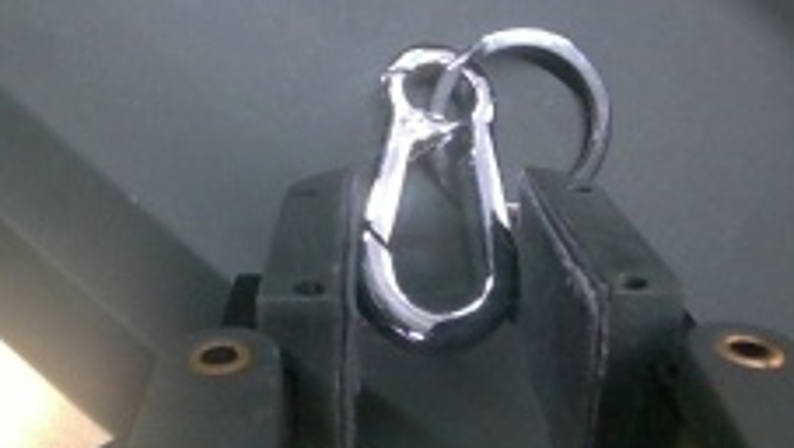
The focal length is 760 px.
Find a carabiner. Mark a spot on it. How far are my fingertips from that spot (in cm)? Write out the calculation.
Where the fingertips would meet: pixel (429, 232), depth ≈ 11.2 cm
Carabiner: pixel (428, 330), depth ≈ 9.9 cm
Forward = object depth - fingertip depth = 9.9 - 11.2 = -1.3 cm
Right of the fingertips ≈ -0.1 cm
Down from the fingertips ≈ 1.2 cm
Straight-line distance = √(forward² + right² + down²) = √((-1.3)² + (-0.1)² + 1.2²) = 1.8 cm
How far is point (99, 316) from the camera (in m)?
0.13
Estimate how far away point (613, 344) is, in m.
0.07
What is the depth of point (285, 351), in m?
0.07
